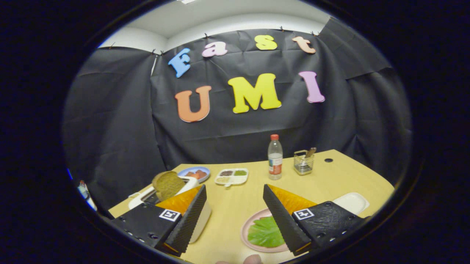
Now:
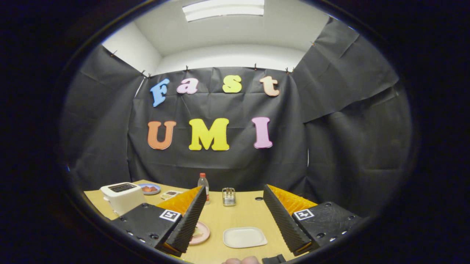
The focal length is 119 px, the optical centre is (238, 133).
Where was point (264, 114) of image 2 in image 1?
[309, 69]
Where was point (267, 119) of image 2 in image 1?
[314, 73]
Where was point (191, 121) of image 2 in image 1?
[230, 81]
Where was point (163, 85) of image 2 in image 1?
[184, 55]
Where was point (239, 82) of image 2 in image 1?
[272, 40]
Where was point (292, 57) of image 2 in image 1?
[311, 24]
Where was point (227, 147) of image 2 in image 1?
[278, 104]
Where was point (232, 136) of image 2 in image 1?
[282, 91]
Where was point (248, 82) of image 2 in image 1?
[280, 41]
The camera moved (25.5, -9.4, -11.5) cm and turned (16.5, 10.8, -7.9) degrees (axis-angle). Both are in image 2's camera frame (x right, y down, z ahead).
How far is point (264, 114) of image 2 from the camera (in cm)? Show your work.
In image 1: (309, 69)
Lens distortion: too large to triangulate
Depth by eye ≈ 106.1 cm
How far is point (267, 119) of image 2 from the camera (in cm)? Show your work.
In image 1: (314, 73)
Lens distortion: too large to triangulate
Depth by eye ≈ 104.9 cm
